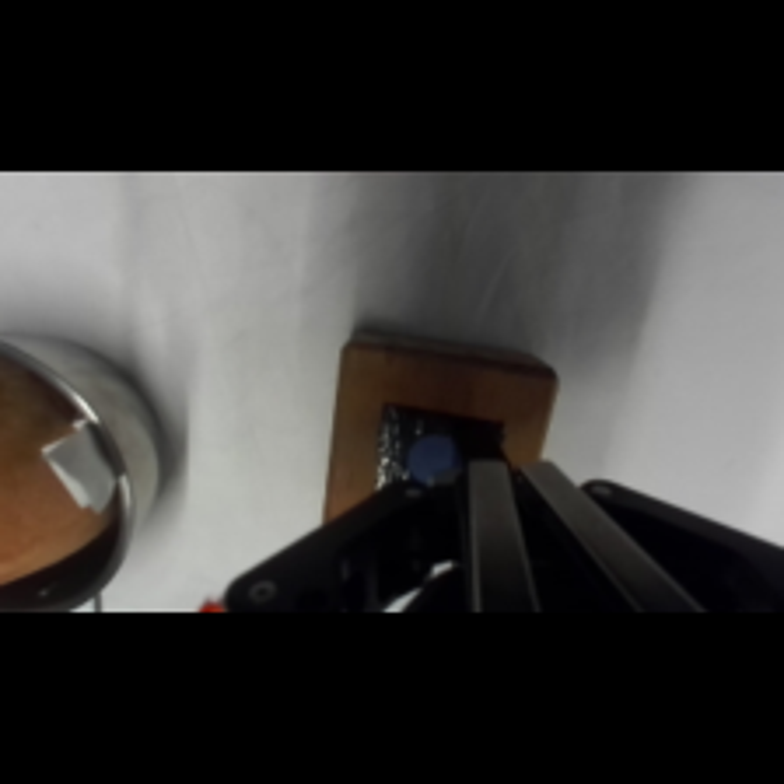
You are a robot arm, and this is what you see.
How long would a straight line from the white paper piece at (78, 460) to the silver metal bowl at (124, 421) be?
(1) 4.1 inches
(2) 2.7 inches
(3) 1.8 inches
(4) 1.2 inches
(4)
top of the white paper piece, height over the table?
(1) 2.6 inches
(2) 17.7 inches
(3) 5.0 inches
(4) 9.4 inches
(1)
